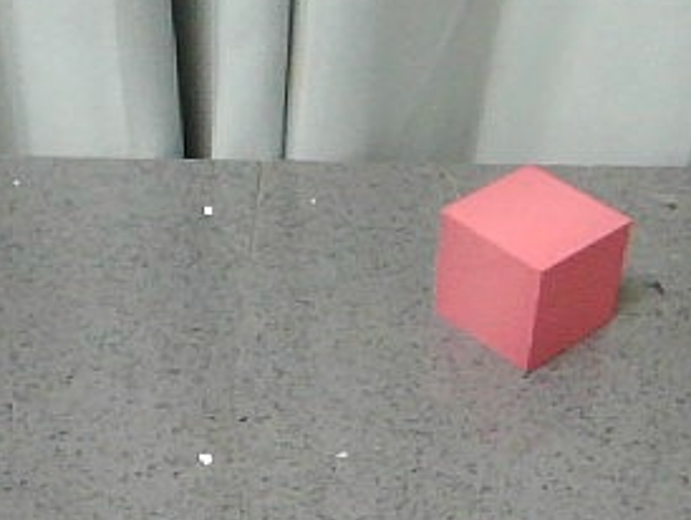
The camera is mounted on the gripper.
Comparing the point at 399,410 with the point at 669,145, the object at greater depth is the point at 669,145.
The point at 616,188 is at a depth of 69 cm.
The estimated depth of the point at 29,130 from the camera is 73 cm.
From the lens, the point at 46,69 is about 70 cm away.
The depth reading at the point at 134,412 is 54 cm.
